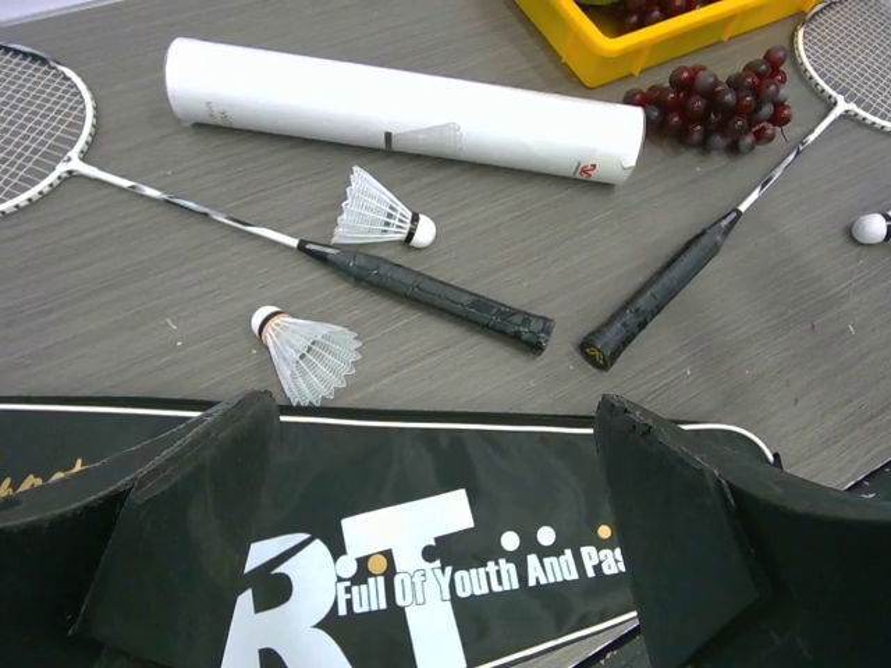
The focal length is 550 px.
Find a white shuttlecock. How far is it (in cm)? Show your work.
Location: (313, 355)
Edges: (275, 364), (342, 328)
Size in pixels = √((342 − 275)² + (364 − 328)²) = 76 px
True size ≈ 5.0 cm
Depth = focal length × true size / size in pixels = 550 × 5.0 / 76 = 36.2 cm
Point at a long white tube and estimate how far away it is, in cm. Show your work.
Location: (220, 84)
Edges: (166, 77), (641, 148)
Size in pixels = √((641 − 166)² + (148 − 77)²) = 480 px
True size ≈ 38.8 cm
Depth = focal length × true size / size in pixels = 550 × 38.8 / 480 = 44.5 cm
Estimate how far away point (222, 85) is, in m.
0.440
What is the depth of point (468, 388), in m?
0.407
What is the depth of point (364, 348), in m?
0.412
